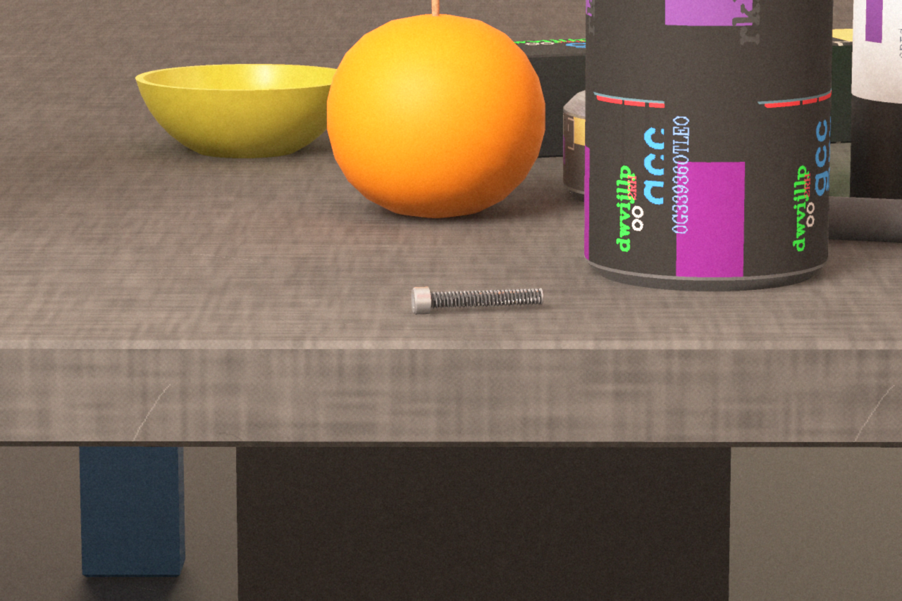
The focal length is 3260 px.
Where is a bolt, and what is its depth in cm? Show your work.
Position in the image: (472, 298)
Edge pixels: (411, 300), (542, 300)
Apparent size = 542 - 411 = 131 px
Physical size ≈ 3.9 cm
Depth = focal length × physical size / apparent size = 3260 × 3.9 / 131 = 97.1 cm
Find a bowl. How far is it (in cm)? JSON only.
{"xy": [239, 110], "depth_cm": 121.0}
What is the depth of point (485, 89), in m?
1.063
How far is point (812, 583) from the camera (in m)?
3.574
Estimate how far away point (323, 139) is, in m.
1.284
